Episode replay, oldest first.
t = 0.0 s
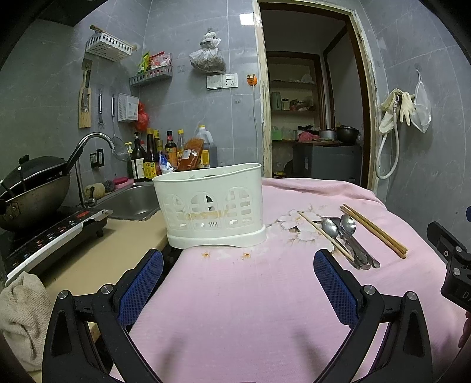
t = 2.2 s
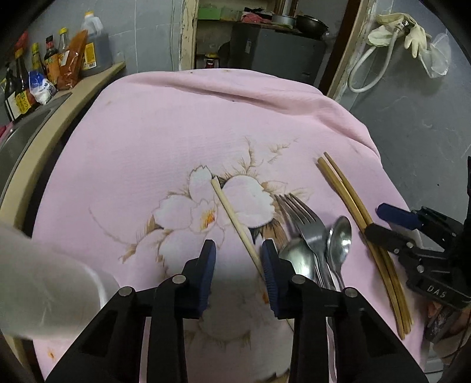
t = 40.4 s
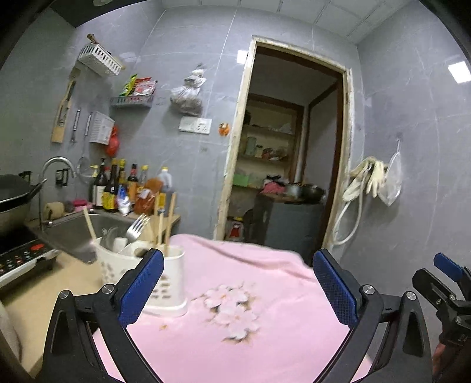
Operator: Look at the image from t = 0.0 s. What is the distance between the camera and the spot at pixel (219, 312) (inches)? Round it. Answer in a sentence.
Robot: The camera is 7 inches from the spot at pixel (219, 312).
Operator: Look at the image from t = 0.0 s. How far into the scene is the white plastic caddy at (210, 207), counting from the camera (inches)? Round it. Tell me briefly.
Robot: Depth: 11 inches.
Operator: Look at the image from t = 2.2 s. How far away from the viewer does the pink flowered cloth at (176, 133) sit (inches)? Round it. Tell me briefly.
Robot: Depth: 7 inches.
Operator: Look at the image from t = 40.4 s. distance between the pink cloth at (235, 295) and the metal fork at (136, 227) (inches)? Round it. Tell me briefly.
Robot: Approximately 11 inches.
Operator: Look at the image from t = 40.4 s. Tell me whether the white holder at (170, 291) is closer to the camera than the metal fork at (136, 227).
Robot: yes
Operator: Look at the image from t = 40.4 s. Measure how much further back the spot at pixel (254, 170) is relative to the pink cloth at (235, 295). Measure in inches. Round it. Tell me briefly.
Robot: Approximately 75 inches.
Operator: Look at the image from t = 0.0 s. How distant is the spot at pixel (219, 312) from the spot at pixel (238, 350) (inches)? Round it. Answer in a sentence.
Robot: It comes to 2 inches.
